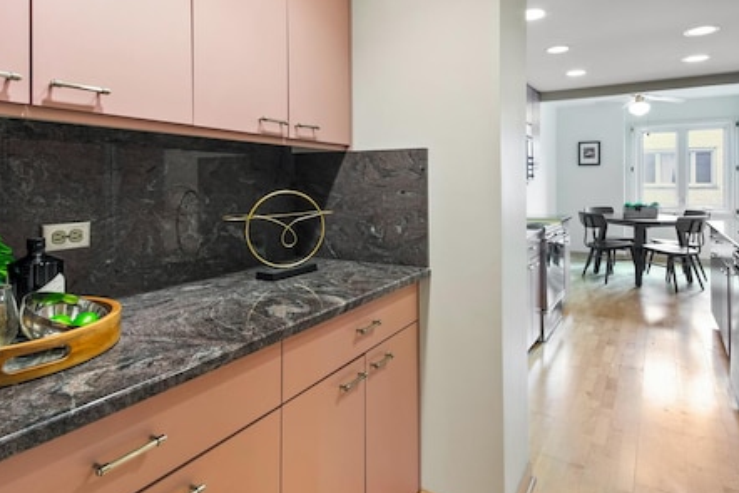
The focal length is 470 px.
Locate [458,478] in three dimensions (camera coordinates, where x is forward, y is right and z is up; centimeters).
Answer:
(178, 34, -86)

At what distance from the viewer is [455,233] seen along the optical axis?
1716mm

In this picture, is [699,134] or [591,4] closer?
[591,4]

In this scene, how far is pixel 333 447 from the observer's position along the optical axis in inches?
53.4

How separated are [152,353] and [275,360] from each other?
0.26 meters

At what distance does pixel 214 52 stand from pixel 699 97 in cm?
727

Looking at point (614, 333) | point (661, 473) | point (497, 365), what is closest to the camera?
point (497, 365)

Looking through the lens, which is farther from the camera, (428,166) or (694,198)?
(694,198)

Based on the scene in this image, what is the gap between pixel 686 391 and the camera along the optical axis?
2.70m

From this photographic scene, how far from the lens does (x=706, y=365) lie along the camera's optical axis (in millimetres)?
3048

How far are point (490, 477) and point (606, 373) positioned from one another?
1705 mm

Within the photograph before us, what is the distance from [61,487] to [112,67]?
88 centimetres

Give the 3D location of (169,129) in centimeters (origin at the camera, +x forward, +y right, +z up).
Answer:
(131, -54, 32)

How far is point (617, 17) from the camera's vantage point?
2842 millimetres

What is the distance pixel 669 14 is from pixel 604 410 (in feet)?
8.13

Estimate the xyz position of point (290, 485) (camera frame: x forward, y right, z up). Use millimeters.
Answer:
(1209, -187, -582)

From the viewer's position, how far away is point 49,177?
1346mm

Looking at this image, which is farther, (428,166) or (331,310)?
(428,166)

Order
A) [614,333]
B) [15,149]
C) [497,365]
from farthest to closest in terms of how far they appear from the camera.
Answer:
[614,333]
[497,365]
[15,149]

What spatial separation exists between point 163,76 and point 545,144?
6.48m

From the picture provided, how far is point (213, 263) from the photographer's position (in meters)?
1.81

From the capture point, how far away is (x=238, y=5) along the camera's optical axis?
143 centimetres

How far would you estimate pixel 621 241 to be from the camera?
5.70 m
